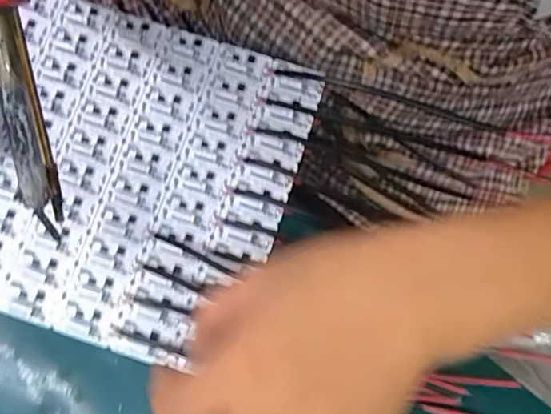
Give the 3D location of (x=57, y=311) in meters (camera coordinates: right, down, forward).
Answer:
(-0.127, 0.061, 0.290)

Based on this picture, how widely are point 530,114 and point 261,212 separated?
24.2 centimetres

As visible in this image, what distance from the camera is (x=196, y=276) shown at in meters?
0.302

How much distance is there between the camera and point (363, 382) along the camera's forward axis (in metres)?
0.193

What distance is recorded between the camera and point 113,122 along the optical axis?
322 mm

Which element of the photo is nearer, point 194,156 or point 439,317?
point 439,317

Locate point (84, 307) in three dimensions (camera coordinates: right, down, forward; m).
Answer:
(-0.111, 0.059, 0.291)

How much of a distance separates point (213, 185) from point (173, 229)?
0.036 m

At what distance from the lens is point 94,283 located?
0.296 metres

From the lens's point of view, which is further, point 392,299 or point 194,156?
point 194,156

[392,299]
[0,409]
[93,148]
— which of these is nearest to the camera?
[392,299]

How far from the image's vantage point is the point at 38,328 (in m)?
0.286

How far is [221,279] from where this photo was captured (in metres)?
0.304

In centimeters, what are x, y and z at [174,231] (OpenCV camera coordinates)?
(-6.0, 1.5, 30.7)

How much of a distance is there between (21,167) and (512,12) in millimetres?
246

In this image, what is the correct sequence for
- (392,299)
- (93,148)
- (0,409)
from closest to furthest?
(392,299) < (0,409) < (93,148)

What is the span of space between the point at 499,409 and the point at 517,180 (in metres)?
0.208

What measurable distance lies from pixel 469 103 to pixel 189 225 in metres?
0.221

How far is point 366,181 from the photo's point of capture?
1.302 feet

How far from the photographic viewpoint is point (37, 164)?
9.59 inches

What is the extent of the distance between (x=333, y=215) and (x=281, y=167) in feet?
0.336

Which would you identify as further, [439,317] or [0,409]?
[0,409]

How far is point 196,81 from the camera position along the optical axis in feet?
1.093
